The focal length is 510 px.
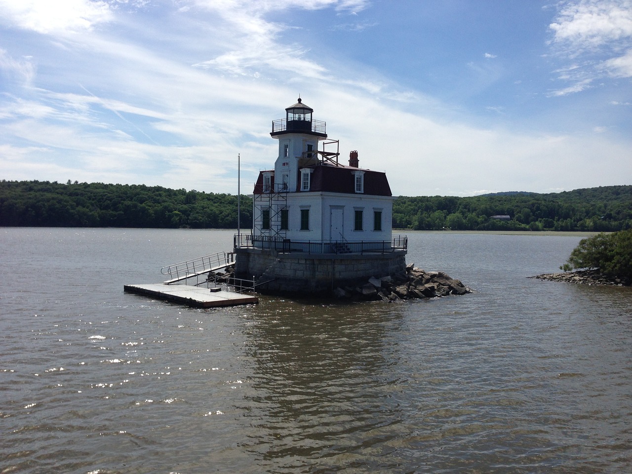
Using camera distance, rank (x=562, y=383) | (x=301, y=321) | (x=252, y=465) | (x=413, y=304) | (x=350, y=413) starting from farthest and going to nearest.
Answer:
(x=413, y=304)
(x=301, y=321)
(x=562, y=383)
(x=350, y=413)
(x=252, y=465)

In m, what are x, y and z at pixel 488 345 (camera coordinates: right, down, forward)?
(6.67, 4.21, 19.86)

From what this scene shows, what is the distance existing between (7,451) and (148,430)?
2.75 metres

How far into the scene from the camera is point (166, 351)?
59.5 feet

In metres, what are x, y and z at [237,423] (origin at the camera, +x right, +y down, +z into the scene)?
(-1.86, 4.40, 12.10)

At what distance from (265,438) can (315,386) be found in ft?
11.3

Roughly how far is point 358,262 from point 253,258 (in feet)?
24.5

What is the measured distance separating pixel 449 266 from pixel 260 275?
1034 inches

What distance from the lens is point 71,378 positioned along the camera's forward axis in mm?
15008

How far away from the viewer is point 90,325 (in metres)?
22.3

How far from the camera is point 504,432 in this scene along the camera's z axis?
11953 mm

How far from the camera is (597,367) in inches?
678

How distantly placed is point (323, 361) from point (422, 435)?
5820mm

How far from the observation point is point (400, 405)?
13438mm

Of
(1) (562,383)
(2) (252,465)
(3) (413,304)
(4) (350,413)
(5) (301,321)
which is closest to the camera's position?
(2) (252,465)

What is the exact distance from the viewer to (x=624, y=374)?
54.1 feet

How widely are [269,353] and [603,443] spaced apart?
1040 centimetres

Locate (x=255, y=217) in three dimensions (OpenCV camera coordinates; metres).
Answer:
(-4.36, -1.39, 36.72)

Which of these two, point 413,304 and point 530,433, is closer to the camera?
point 530,433

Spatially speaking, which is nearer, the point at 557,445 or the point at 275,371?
the point at 557,445

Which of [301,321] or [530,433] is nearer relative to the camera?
[530,433]

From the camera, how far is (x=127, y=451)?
1065cm

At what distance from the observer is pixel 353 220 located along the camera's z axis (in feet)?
109
